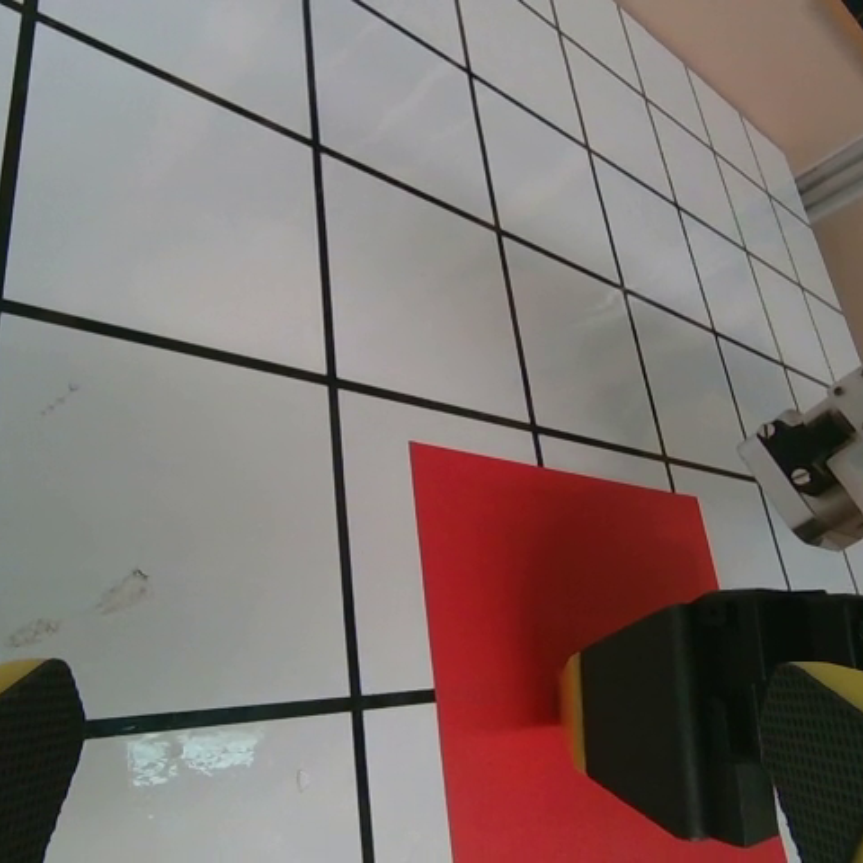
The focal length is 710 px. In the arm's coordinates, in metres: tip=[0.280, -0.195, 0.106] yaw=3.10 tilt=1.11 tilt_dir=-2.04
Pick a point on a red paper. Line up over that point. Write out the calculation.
Red paper: pixel (545, 561)
Going straight down, the gripper lands at: (140, 743)
Error right in the image ≈ 0.142 m
Error up in the image ≈ 0.072 m
Image right, in the arm's axes = (cos(yaw), sin(yaw)) = (cos(3.10), sin(3.10)) = (-0.999, 0.042)
Image up, in the arm's axes = (-sin(yaw), cos(yaw)) = (-0.042, -0.999)
Move = error right × image right + error up × image up = 0.142 × (-0.999, 0.042) + 0.072 × (-0.042, -0.999) = (-0.145, -0.066) m
Goal = tip + move = (0.280, -0.195) + (-0.145, -0.066) = (0.135, -0.261) m
Length of the move = √((-0.145)² + (-0.066)²) = 0.159 m
Lined up before moving (within 0.02 m)? 0.159 ≥ 0.02, so no
